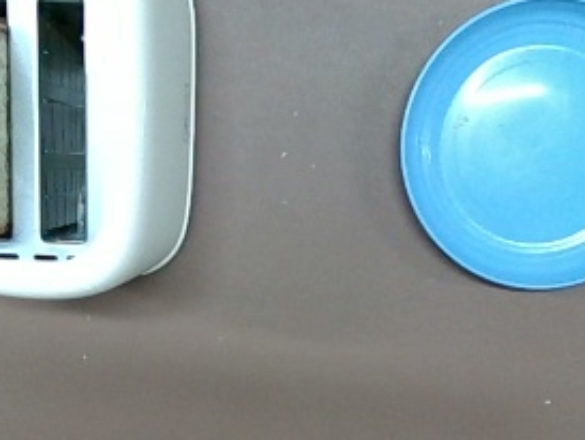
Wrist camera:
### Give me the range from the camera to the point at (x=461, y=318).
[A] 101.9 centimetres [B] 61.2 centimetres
[B] 61.2 centimetres

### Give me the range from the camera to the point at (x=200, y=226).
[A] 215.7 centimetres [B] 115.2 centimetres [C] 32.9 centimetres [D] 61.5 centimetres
[D] 61.5 centimetres

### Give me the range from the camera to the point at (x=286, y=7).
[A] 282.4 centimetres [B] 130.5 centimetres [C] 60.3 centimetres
[C] 60.3 centimetres

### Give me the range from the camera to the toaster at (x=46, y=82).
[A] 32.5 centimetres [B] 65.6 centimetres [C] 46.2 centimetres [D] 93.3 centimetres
[C] 46.2 centimetres

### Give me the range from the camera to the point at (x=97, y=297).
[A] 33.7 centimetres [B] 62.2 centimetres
[B] 62.2 centimetres

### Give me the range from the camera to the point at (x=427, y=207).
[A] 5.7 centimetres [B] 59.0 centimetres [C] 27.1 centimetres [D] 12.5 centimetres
[B] 59.0 centimetres

